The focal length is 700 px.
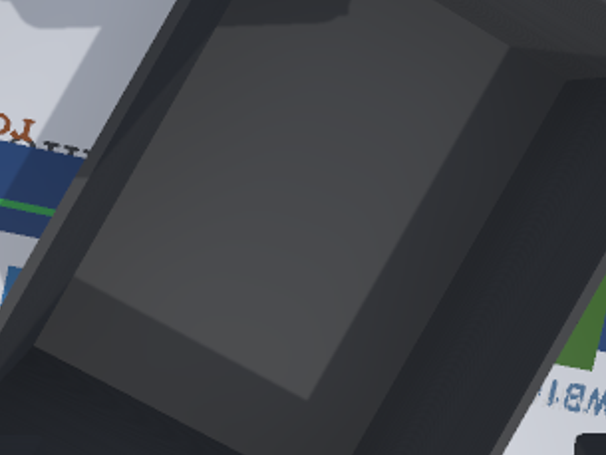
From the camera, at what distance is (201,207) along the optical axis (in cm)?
22.6

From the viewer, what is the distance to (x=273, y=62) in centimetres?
21.9

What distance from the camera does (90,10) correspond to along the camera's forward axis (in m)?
0.215

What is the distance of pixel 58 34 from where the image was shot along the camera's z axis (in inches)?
8.51

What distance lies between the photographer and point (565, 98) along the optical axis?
0.221 meters

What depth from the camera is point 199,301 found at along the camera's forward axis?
0.231 m

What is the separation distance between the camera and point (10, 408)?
0.631ft

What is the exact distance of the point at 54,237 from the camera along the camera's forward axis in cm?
15.1

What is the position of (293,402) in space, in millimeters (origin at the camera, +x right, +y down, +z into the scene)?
(-3, 56, 239)
